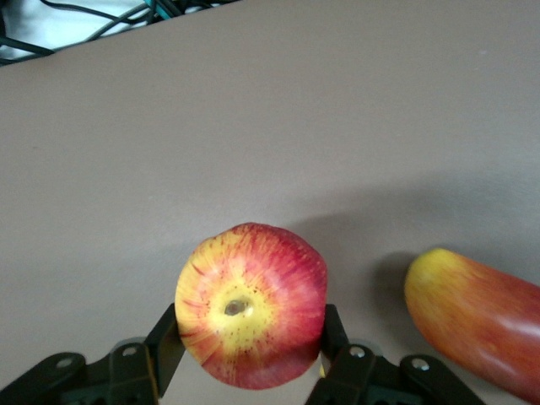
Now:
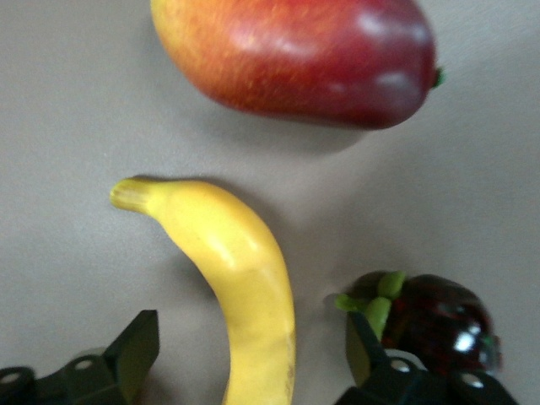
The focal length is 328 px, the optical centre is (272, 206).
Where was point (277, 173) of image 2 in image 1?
hidden
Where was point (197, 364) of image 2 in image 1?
out of view
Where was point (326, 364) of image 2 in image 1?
out of view
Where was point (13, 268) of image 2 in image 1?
[225, 386]
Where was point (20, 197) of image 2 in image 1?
hidden
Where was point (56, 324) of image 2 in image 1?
out of view
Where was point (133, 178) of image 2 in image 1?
hidden
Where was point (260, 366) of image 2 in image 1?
out of view
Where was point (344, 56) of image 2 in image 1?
out of view
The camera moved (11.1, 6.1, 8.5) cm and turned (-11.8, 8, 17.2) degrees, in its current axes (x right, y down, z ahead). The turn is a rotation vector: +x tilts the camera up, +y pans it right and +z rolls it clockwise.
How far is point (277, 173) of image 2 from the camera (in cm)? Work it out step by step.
In image 1: hidden, so can't triangulate
Depth ~ 17.8 cm
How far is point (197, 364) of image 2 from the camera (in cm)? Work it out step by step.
In image 1: out of view, so can't triangulate
Depth ~ 19.7 cm
